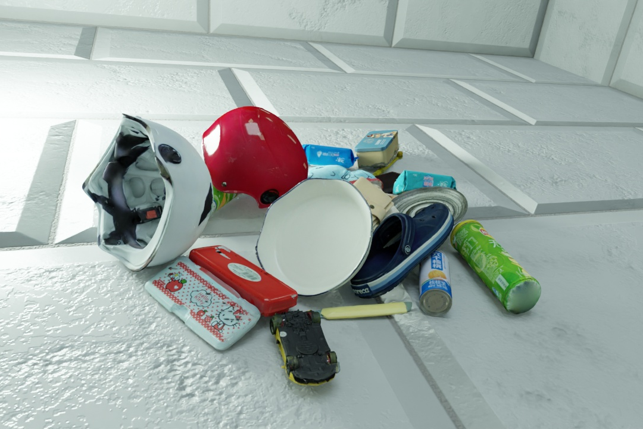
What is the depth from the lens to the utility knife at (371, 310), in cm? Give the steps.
Edges: (320, 314), (411, 307)
Physical size across the view ≈ 14.5 cm
Size in the image = sqrt((411 - 320)^2 + (314 - 307)^2) = 91 px
Focal length ≈ 550 px
Distance = focal length * physical size / size in the image = 550 * 14.5 / 91 = 87.6 cm
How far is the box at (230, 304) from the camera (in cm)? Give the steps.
Edges: (144, 286), (297, 299)
Physical size across the view ≈ 23.3 cm
Size in the image = sqrt((297 - 144)^2 + (299 - 286)^2) = 154 px
Distance = focal length * physical size / size in the image = 550 * 23.3 / 154 = 83.2 cm
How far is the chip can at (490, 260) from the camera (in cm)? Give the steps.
Edges: (454, 226), (533, 306)
Physical size across the view ≈ 20.4 cm
Size in the image = sqrt((533 - 454)^2 + (306 - 226)^2) = 112 px
Distance = focal length * physical size / size in the image = 550 * 20.4 / 112 = 100.2 cm
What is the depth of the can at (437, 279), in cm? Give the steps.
Edges: (436, 251), (436, 316)
Physical size across the view ≈ 11.1 cm
Size in the image = 316 - 251 = 65 px
Distance = focal length * physical size / size in the image = 550 * 11.1 / 65 = 93.9 cm
